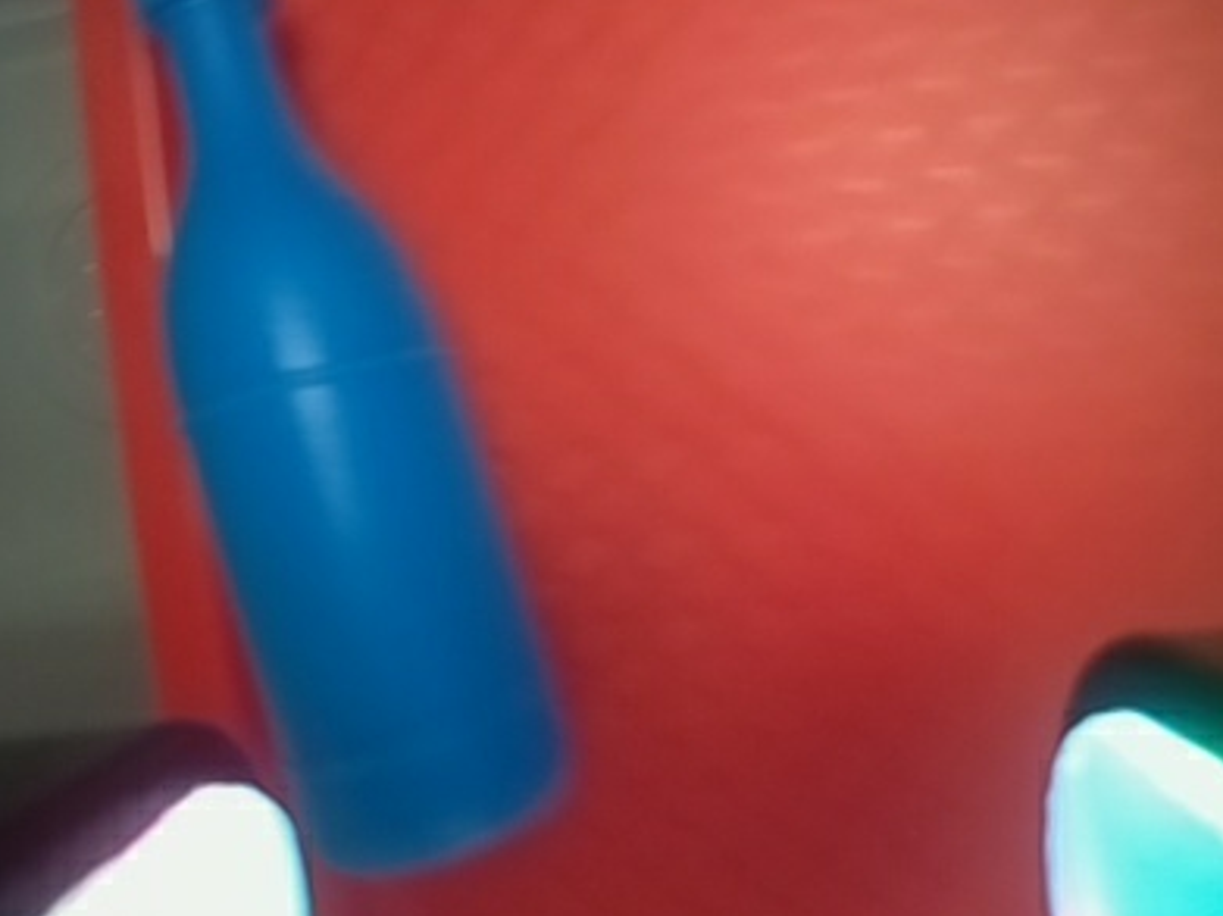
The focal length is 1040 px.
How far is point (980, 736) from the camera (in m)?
0.137
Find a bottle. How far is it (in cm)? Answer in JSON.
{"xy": [333, 489], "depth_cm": 11.5}
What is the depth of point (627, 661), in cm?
14.0
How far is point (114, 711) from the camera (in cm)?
15.1
